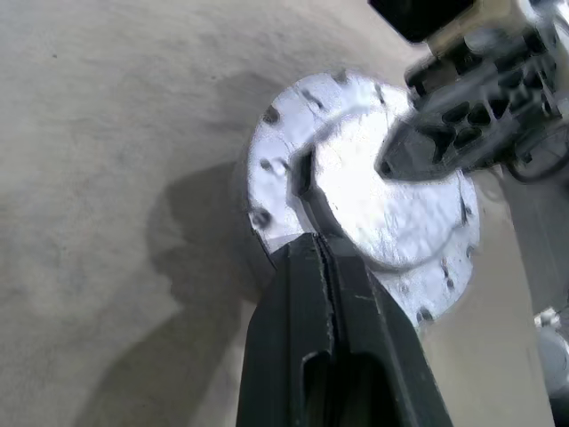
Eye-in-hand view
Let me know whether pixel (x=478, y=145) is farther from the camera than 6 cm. Yes
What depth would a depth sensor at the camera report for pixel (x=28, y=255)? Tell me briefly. Looks like 9.9 cm.
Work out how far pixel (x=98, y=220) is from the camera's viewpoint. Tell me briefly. About 11.3 cm from the camera.
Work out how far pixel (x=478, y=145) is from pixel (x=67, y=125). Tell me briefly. Best guess: 15.2 cm.
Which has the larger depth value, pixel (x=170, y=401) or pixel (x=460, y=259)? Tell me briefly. It would be pixel (x=460, y=259).
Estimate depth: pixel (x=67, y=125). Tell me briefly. Maybe 13.2 cm.
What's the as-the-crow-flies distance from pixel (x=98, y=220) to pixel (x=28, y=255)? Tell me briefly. Estimated: 2.1 cm.
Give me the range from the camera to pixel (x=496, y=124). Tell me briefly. Close to 12.3 cm.
